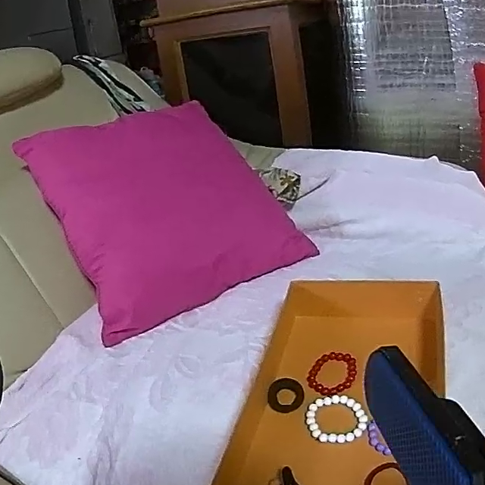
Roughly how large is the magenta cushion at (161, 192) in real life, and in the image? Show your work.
Actual span ≈ 34.1 cm
Edge pixels: (127, 115), (210, 300)
Apparent span = sqrt((210 - 127)^2 + (300 - 115)^2) = 203 px
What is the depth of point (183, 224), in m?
0.70
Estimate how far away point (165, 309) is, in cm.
67.4
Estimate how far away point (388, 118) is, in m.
1.21
